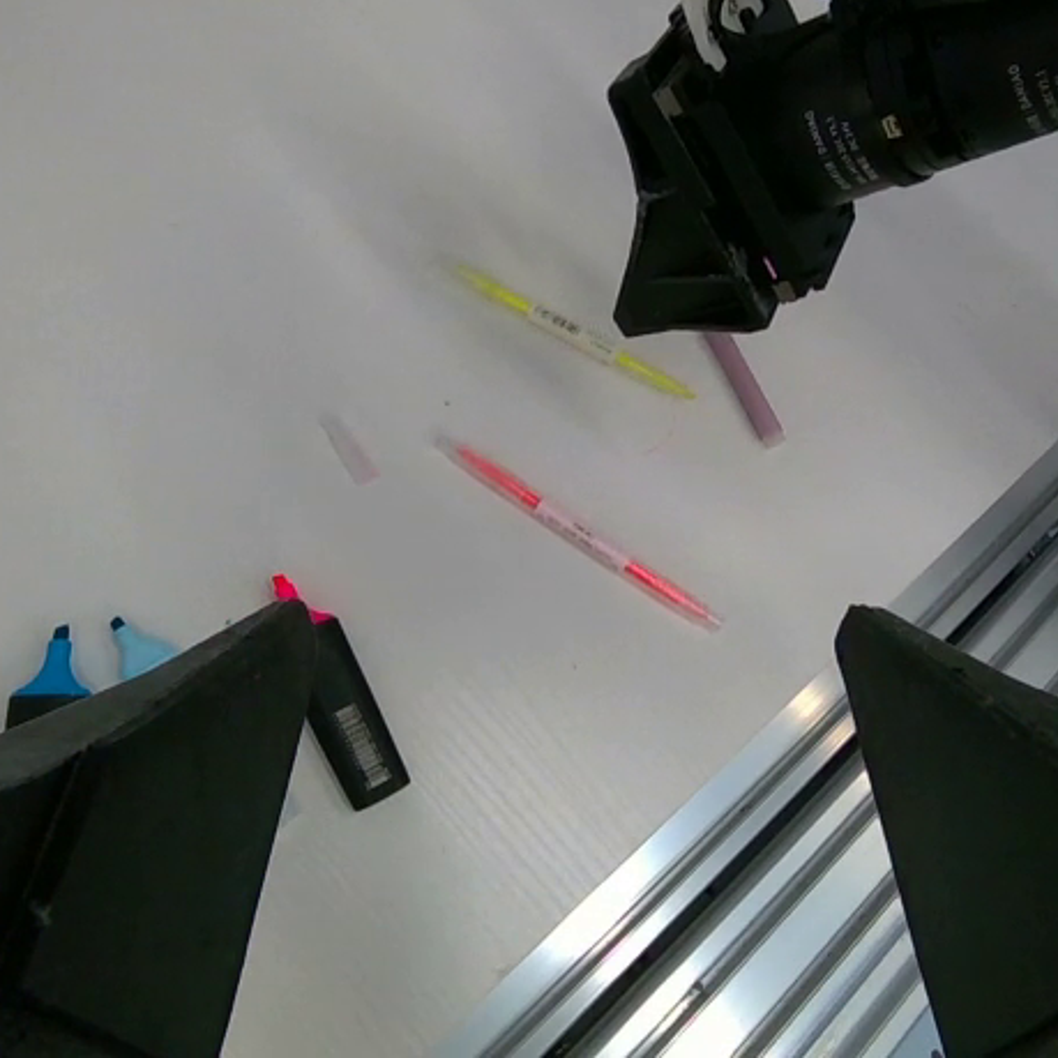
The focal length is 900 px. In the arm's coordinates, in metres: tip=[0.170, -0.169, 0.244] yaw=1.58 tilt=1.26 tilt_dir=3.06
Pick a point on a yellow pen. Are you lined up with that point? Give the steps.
Yellow pen: pixel (542, 319)
Going straight down, the gripper lands at: (428, 773)
Gap right in the image ~ 0.039 m
Gap up in the image ~ 0.221 m
Image right, in the arm's axes = (cos(yaw), sin(yaw)) = (cos(1.58), sin(1.58)) = (-0.009, 1.000)
Image up, in the arm's axes = (-sin(yaw), cos(yaw)) = (-1.000, -0.009)
Move = gap right * image right + gap up * image up = 0.039 * (-0.009, 1.000) + 0.221 * (-1.000, -0.009) = (-0.221, 0.037) m
Target = tip + move = (0.170, -0.169) + (-0.221, 0.037) = (-0.051, -0.132) m
Length of the move = sqrt((-0.221)**2 + 0.037**2) = 0.224 m
Lined up (within 0.02 m)? 0.224 >= 0.02, so no
